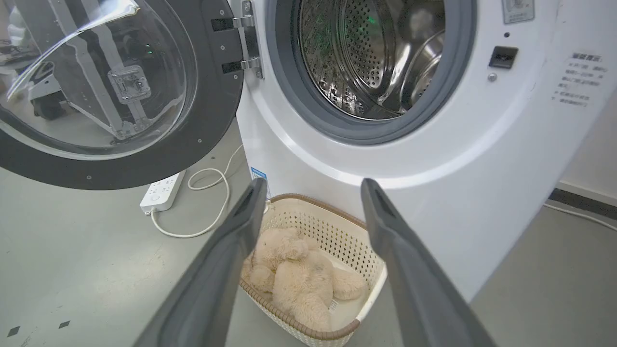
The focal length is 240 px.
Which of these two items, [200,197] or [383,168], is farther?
[200,197]

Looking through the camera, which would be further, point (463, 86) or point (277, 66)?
point (277, 66)

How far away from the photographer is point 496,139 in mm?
269

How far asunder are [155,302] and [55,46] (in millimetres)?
530

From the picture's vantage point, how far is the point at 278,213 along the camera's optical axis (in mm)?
580

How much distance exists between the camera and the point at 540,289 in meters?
0.498

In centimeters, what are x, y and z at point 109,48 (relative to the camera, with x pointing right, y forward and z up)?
(-28.1, 32.5, 17.4)

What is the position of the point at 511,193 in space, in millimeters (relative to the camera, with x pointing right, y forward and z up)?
(257, 286, -30)

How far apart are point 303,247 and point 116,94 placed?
41.0 centimetres

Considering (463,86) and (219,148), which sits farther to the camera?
(219,148)

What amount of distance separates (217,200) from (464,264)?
2.312 ft

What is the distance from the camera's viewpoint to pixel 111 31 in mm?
316

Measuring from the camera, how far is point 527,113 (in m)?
0.238

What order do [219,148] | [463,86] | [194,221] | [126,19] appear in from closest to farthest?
1. [463,86]
2. [126,19]
3. [194,221]
4. [219,148]

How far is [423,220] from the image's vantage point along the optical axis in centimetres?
39.3

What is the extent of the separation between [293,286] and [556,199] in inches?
32.99

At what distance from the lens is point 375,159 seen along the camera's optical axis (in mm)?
418

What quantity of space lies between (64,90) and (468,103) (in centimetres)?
55.2

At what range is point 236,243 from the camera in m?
0.077

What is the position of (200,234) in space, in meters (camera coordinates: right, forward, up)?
(-0.307, 0.685, -0.187)

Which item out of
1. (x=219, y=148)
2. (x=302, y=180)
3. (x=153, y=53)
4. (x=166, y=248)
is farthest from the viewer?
(x=219, y=148)

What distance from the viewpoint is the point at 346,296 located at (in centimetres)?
48.6

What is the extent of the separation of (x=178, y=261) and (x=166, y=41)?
529 millimetres
